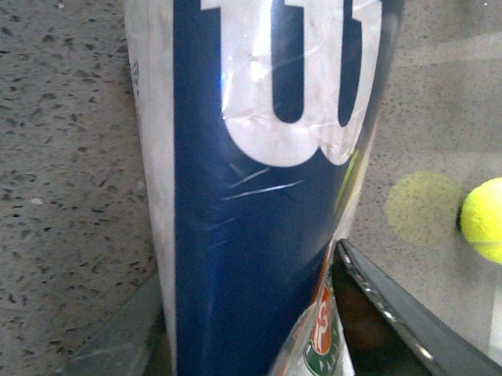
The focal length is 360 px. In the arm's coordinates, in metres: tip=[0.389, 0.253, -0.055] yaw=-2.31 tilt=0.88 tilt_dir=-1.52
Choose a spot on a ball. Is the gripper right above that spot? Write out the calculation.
Ball: pixel (487, 217)
Spot straight below the gripper: (186, 234)
Error right in the image ≈ 0.241 m
Error up in the image ≈ -0.001 m
Image right, in the arm's axes = (cos(yaw), sin(yaw)) = (cos(-2.31), sin(-2.31)) = (-0.674, -0.739)
Image up, in the arm's axes = (-sin(yaw), cos(yaw)) = (0.739, -0.674)
Move = error right × image right + error up × image up = 0.241 × (-0.674, -0.739) + (-0.001) × (0.739, -0.674) = (-0.163, -0.177) m
Goal = tip + move = (0.389, 0.253) + (-0.163, -0.177) = (0.226, 0.076) m
Length of the move = √((-0.163)² + (-0.177)²) = 0.241 m
Lined up (within 0.02 m)? 0.241 ≥ 0.02, so no
